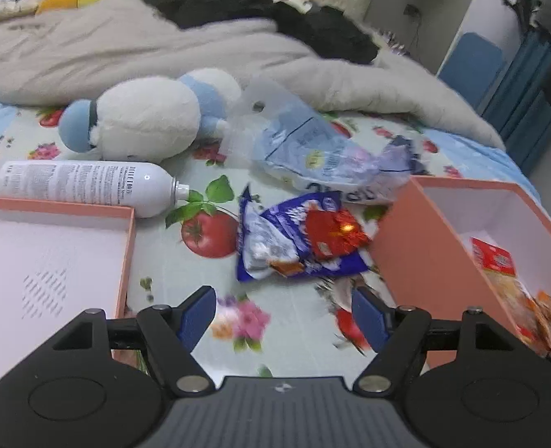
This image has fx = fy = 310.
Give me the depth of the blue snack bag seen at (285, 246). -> 31.7 centimeters
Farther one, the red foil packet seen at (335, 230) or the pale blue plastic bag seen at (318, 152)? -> the pale blue plastic bag
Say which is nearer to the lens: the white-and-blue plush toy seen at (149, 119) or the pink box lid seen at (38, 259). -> the pink box lid
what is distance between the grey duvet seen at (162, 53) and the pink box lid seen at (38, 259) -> 39.7 centimeters
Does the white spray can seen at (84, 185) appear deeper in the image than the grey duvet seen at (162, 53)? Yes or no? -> no
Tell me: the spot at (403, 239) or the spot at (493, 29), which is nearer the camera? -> the spot at (403, 239)
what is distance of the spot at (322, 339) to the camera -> 28.0 centimeters
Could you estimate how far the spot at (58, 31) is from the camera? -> 51.4 centimeters
